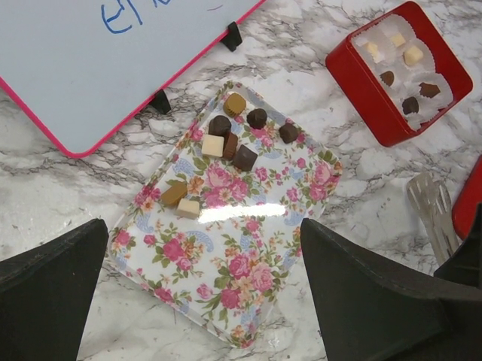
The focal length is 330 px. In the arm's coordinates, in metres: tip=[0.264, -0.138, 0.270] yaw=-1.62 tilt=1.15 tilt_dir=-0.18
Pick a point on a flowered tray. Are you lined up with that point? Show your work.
Flowered tray: pixel (228, 279)
Going straight down, the gripper lands at: (147, 253)
Gap right in the picture ≈ 0.101 m
Gap up in the picture ≈ -0.030 m
Picture right, in the arm's axes = (cos(yaw), sin(yaw)) = (cos(-1.62), sin(-1.62)) = (-0.049, -0.999)
Picture up, in the arm's axes = (-sin(yaw), cos(yaw)) = (0.999, -0.049)
Move = gap right × picture right + gap up × picture up = 0.101 × (-0.049, -0.999) + (-0.030) × (0.999, -0.049) = (-0.035, -0.099) m
Goal = tip + move = (0.264, -0.138) + (-0.035, -0.099) = (0.229, -0.237) m
Distance to move = √((-0.035)² + (-0.099)²) = 0.105 m
Lined up (within 0.02 m)? 0.105 ≥ 0.02, so no
